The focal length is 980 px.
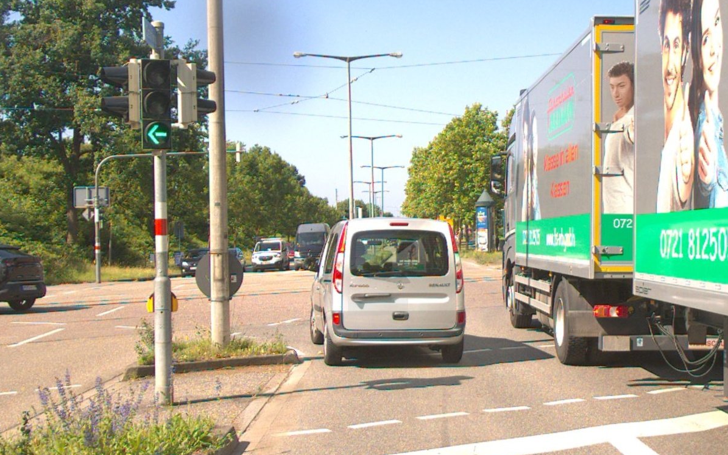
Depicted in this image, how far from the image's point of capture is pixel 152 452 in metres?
5.94

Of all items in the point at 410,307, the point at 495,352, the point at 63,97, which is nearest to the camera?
the point at 410,307

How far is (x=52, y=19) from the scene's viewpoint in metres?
59.3

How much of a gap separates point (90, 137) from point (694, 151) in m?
58.2

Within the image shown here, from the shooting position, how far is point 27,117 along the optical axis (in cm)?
6449

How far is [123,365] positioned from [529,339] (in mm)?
6049

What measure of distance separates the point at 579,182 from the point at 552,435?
3288 mm

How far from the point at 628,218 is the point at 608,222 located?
20 cm

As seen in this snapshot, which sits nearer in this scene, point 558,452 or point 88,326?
point 558,452

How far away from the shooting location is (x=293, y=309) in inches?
899

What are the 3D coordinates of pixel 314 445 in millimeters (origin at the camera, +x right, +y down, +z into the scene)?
(-372, 1564, 7424)

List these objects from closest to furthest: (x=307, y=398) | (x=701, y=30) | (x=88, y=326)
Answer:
(x=701, y=30) → (x=307, y=398) → (x=88, y=326)

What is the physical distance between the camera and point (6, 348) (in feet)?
53.7

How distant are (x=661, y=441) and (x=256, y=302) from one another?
1859cm

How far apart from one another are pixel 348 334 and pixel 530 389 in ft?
7.67

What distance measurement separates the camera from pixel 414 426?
8.17m

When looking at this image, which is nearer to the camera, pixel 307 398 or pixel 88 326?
pixel 307 398

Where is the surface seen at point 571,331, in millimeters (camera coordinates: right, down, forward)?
(2571, 1225, 12034)

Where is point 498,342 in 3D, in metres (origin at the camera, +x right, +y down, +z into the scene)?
(2.02, 1.65, 14.68)

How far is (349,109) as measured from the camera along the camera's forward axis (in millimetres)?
48460

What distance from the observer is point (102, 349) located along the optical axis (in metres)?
15.5

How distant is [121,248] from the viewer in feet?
224

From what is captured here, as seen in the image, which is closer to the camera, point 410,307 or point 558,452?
point 558,452
